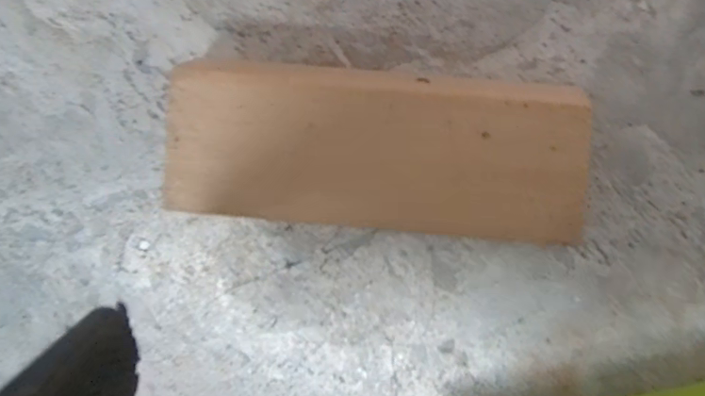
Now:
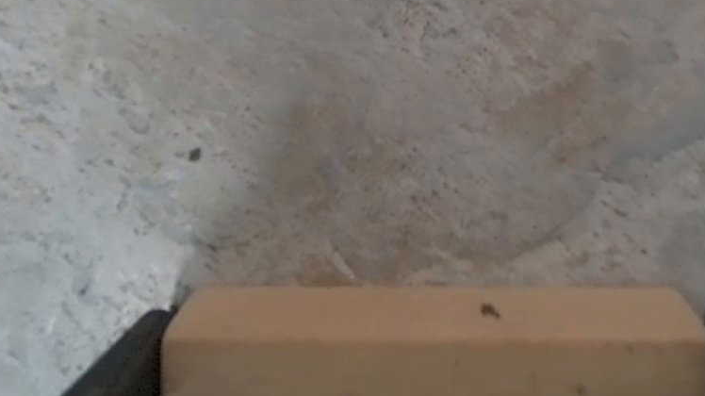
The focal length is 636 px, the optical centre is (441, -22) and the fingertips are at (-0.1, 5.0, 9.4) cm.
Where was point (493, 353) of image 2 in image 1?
[419, 101]
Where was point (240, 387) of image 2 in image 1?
[225, 111]
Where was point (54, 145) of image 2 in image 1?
out of view
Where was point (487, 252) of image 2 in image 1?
[456, 52]
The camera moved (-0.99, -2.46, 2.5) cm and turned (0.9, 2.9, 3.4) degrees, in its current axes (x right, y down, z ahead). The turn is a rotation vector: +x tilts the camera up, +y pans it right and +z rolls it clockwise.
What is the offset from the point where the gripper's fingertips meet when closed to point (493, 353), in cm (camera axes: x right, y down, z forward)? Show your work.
In image 1: (419, 101)
Lens distortion: small
Without the rotation = (419, 101) rotated by (-0.9, -2.9, -3.4) degrees = (394, 114)
Parallax in y = 114 − 353 = -239 px
Pixels from centre = 114 − (-22) = 136 px
Depth = (focal length × move down − pixels from centre × move ahead) ÷ parallax = (636 × (-2.46) − 136 × 2.5) ÷ (-239) = (-1564.56 − 340) ÷ (-239) = -1904.56 ÷ (-239) = 8.0 cm
Right of the camera ≈ 0.7 cm
Down from the camera ≈ 4.4 cm
Offset = (right, down, depth) − fingertips = (0.7, 4.4, 8.0) − (-0.1, 5.0, 9.4) = (0.8, -0.6, -1.4) cm
Between the fingers? maybe
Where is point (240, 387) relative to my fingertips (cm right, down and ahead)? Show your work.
In image 1: (225, 111)
Lens distortion: small
Without the rotation = (225, 111) rotated by (-0.9, -2.9, -3.4) degrees = (196, 138)
Parallax in y = 138 − 387 = -249 px
Pixels from centre = 138 − (-22) = 160 px
Depth = (focal length × move down − pixels from centre × move ahead) ÷ parallax = (636 × (-2.46) − 160 × 2.5) ÷ (-249) = (-1564.56 − 400) ÷ (-249) = -1964.56 ÷ (-249) = 7.9 cm
Right of the camera ≈ -2.5 cm
Down from the camera ≈ 4.7 cm
Offset = (right, down, depth) − fingertips = (-2.5, 4.7, 7.9) − (-0.1, 5.0, 9.4) = (-2.4, -0.3, -1.5) cm
Between the fingers? maybe
